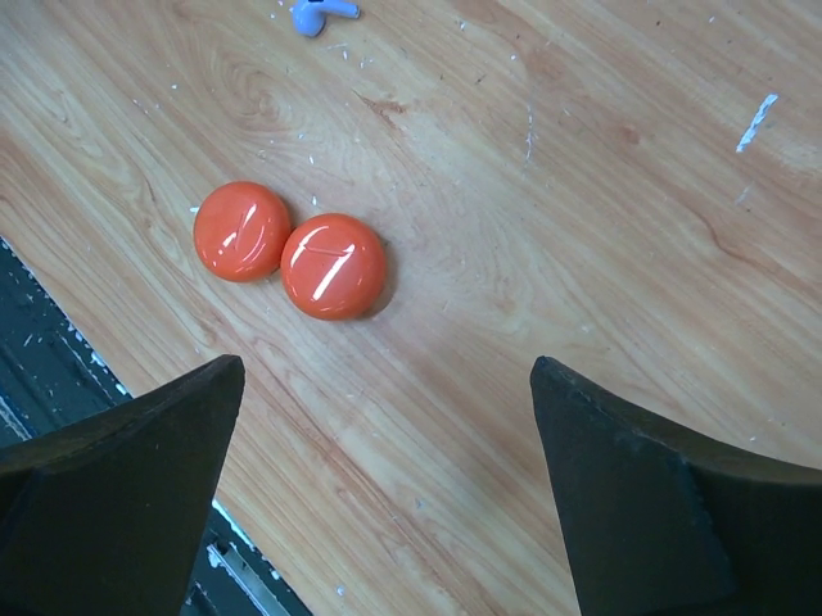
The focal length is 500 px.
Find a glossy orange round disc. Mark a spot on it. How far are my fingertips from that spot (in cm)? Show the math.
Where the fingertips would meet: at (385, 370), depth: about 14.9 cm
Glossy orange round disc: at (240, 223), depth: about 23.4 cm
Ahead = object depth - fingertip depth = 23.4 - 14.9 = 8.5 cm
Right of the fingertips: about -7.2 cm
Down from the fingertips: about -5.7 cm
Straight-line distance = sqrt(ahead^2 + right^2 + down^2) = sqrt(8.5^2 + (-7.2)^2 + (-5.7)^2) = 12.5 cm
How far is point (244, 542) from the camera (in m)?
0.250
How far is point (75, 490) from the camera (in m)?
0.075
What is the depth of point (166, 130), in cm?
27.2
